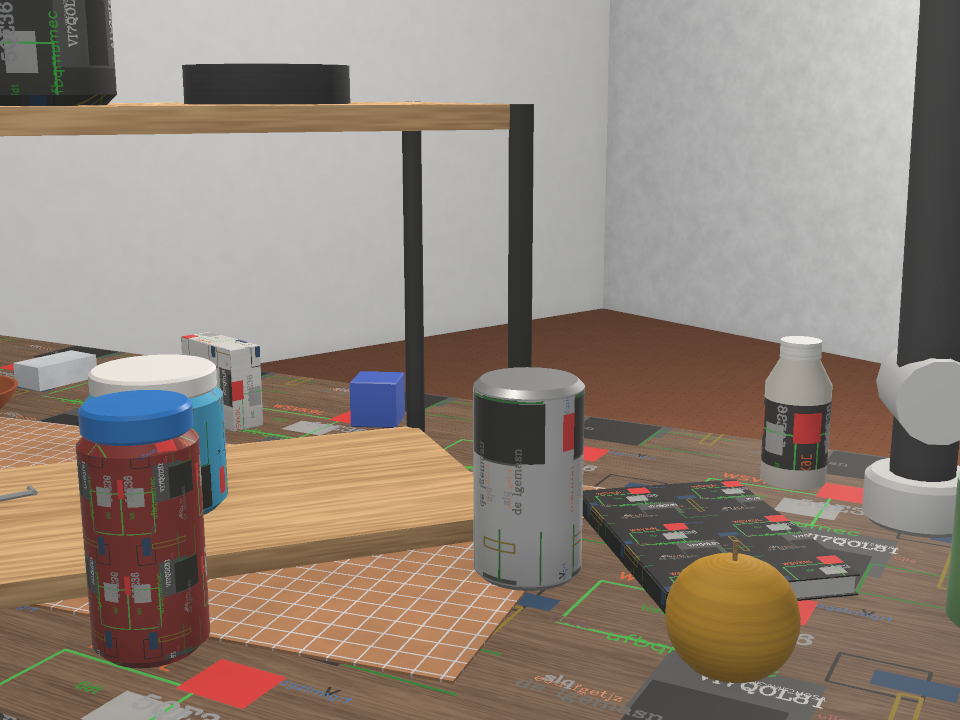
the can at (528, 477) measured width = 6 centimeters
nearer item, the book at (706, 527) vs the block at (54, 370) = The book
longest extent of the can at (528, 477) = 13 centimeters
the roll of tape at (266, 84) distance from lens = 70 centimeters
